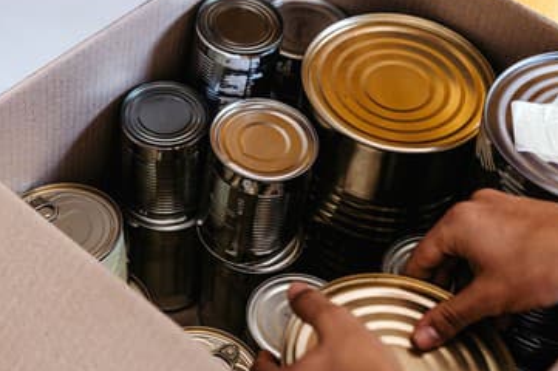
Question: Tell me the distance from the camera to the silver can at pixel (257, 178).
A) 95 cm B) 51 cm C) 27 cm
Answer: A)

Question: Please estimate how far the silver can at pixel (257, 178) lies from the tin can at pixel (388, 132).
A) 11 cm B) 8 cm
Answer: A)

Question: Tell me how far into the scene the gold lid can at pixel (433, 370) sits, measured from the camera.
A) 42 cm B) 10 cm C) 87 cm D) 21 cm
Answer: C)

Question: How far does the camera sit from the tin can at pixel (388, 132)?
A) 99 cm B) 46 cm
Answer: A)

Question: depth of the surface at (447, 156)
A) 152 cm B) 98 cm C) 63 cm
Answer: B)

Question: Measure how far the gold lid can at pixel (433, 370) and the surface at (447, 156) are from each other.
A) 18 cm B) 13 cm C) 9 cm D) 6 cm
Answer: A)

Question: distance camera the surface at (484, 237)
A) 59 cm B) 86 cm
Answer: B)

